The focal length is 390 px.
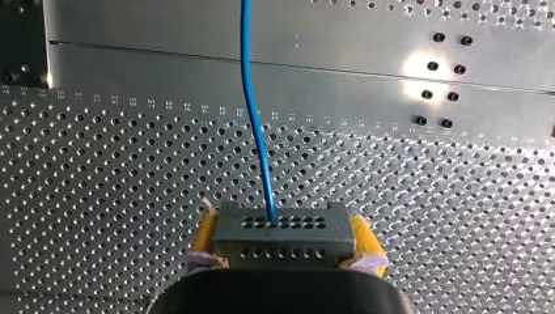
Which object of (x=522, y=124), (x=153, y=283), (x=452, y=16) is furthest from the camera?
(x=153, y=283)

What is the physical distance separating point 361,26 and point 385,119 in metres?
0.105

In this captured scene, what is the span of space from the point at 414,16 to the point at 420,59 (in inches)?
1.79

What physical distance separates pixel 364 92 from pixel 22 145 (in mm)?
396

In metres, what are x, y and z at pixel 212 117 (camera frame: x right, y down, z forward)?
(-0.076, -0.058, 0.449)

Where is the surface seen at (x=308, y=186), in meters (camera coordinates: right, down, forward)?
(0.035, 0.022, 0.476)

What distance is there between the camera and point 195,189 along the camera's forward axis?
0.476 metres

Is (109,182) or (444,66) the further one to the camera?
(109,182)

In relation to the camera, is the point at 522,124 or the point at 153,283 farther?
the point at 153,283

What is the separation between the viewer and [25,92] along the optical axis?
1.437 feet

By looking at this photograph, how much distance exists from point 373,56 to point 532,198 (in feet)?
0.867

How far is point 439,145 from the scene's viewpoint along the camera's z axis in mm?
461

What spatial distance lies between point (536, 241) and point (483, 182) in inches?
4.43

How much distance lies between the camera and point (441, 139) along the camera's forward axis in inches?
18.06

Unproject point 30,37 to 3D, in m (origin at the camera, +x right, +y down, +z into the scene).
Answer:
(-0.262, -0.138, 0.417)

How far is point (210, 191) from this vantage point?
0.477 meters

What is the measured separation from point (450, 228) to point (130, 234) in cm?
40.1

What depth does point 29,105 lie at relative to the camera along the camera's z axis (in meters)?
0.443

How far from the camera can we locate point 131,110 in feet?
1.463

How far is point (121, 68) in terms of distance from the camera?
43.2 centimetres

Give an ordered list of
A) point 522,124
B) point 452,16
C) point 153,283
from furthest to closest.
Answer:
point 153,283, point 522,124, point 452,16

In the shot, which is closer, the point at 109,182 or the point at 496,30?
the point at 496,30

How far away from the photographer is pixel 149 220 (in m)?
0.491
